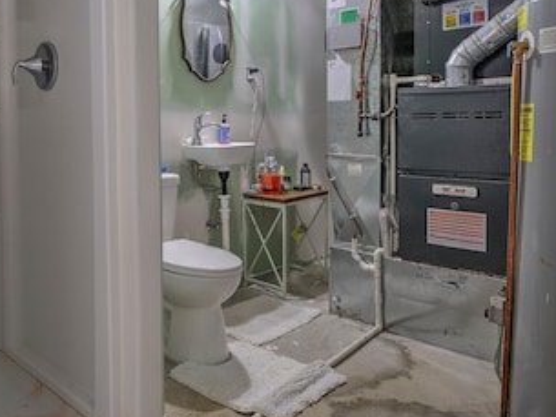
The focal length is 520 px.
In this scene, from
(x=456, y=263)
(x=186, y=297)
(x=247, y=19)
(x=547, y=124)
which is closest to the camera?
(x=547, y=124)

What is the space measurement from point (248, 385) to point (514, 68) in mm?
1589

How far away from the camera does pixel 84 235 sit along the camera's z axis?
1.75 meters

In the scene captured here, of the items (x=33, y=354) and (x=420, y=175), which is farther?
(x=420, y=175)

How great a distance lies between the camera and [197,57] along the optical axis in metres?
3.06

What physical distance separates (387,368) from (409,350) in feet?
0.82

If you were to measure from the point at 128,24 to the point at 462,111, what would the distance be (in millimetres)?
1650

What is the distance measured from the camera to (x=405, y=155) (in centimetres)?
273

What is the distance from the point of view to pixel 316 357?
2602 millimetres

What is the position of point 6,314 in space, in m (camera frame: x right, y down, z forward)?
(-1.22, 0.48, 2.22)

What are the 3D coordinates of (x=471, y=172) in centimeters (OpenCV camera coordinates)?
(84, -19, 254)

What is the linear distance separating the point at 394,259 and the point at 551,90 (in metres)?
1.25

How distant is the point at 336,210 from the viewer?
3.06 meters

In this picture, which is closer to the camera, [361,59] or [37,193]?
[37,193]

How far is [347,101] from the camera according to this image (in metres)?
2.94

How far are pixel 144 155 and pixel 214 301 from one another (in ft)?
3.06

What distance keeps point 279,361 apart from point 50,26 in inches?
69.2

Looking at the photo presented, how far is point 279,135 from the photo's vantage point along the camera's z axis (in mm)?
3763

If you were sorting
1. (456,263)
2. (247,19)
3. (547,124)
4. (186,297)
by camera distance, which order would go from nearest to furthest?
(547,124), (186,297), (456,263), (247,19)

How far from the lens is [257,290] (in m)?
3.45

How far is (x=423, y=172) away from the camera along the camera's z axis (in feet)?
8.82

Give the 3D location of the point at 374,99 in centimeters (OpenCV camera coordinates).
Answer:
(49, -60, 284)
